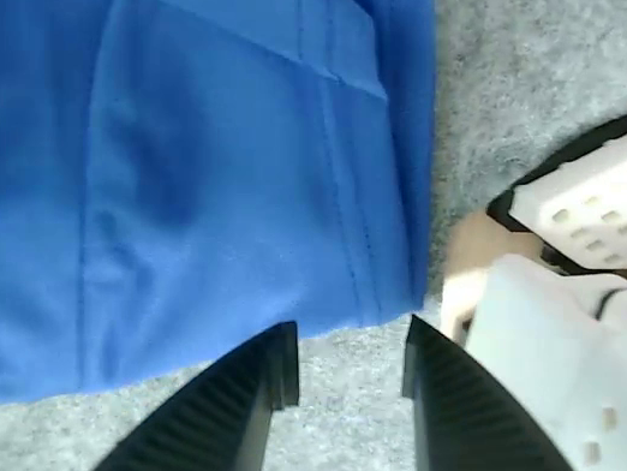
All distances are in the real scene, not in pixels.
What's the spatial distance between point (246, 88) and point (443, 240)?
7.8 cm
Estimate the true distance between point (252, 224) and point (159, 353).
5.1 cm
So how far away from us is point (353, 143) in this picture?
15.4 cm
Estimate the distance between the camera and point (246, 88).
14.6 cm
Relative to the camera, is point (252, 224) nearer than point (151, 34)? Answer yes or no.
no
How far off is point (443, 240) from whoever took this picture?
17.4 cm
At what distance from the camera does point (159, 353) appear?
17.0 cm
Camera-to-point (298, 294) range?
16.9 cm
